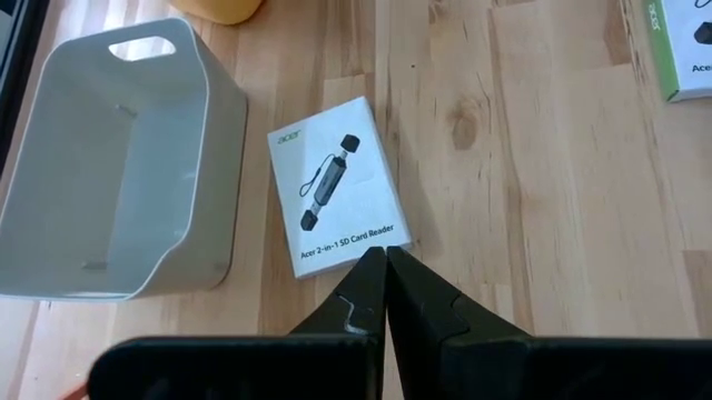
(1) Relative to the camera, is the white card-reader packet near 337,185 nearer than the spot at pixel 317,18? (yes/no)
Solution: yes
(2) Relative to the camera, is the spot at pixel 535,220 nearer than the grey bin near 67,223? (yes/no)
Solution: yes
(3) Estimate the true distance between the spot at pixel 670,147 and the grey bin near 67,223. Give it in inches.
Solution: 17.3 inches
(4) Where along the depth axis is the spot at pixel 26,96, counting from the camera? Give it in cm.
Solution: 41.1 centimeters
